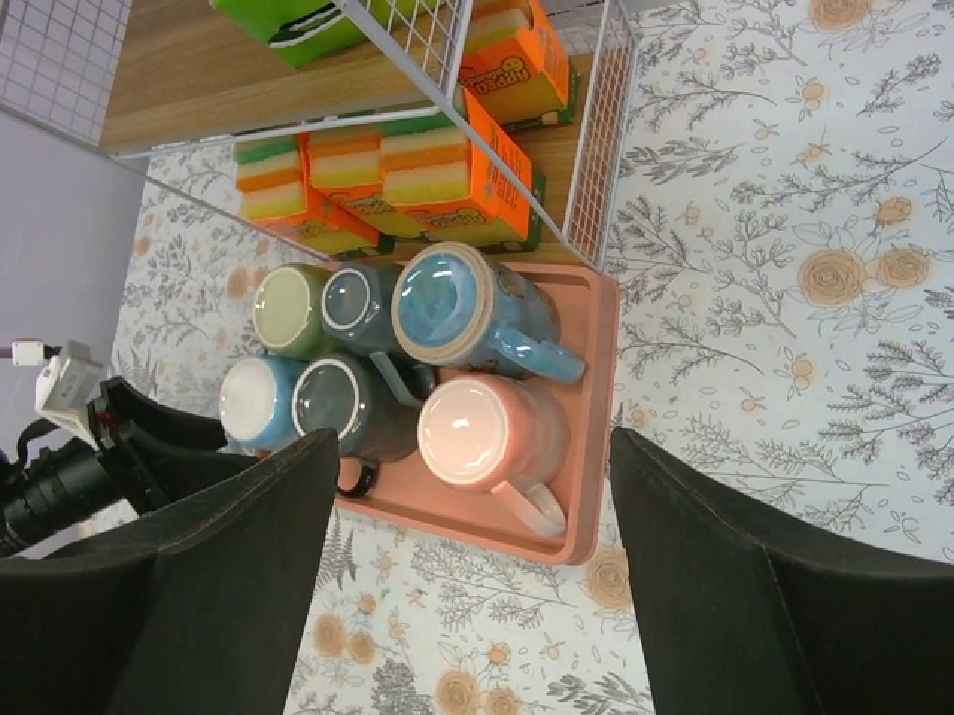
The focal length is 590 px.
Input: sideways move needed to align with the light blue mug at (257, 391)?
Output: Left by 18.9 cm
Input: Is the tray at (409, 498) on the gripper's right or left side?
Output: Left
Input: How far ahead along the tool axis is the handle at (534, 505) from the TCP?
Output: 10.3 cm
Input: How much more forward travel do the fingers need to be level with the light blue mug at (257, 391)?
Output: 22.3 cm
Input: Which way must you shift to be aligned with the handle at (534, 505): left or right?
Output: Right
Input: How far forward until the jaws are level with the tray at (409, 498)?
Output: 16.1 cm
